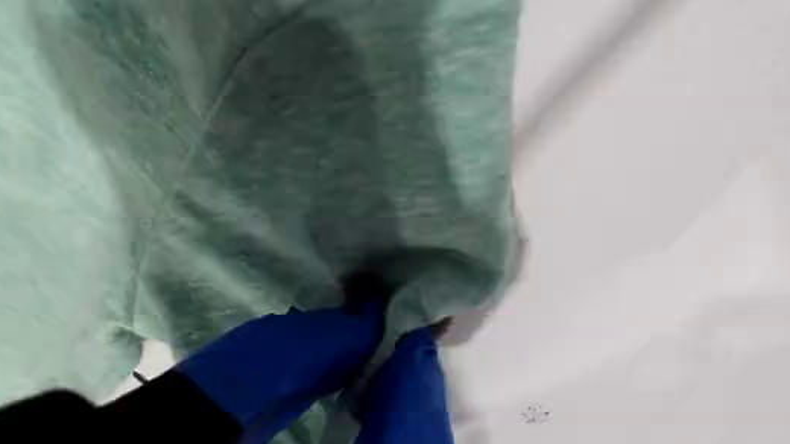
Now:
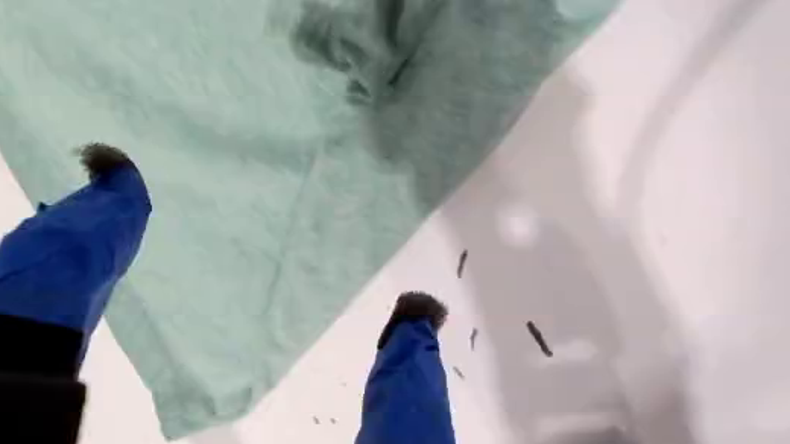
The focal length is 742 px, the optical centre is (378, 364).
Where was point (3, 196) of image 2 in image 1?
out of view
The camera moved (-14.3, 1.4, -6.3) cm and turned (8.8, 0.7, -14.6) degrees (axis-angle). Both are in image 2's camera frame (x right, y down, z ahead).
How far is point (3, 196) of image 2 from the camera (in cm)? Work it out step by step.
In image 1: out of view, so can't triangulate
Estimated depth ≈ 36.2 cm
